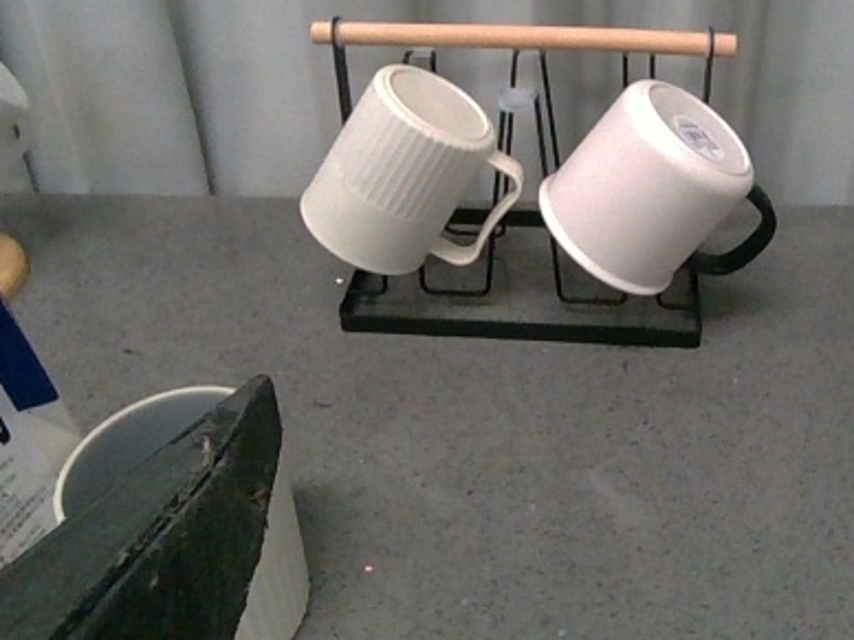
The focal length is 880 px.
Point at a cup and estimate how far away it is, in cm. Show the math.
Position in the image: (414, 141)
Edge pixels: (363, 269), (470, 98)
Size in the image = √((470 - 363)² + (269 - 98)²) = 202 px
Physical size ≈ 11.6 cm
Depth = focal length × physical size / size in the image = 880 × 11.6 / 202 = 50.5 cm
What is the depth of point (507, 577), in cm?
39.9
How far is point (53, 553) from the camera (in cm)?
7.0
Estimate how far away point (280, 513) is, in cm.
34.3
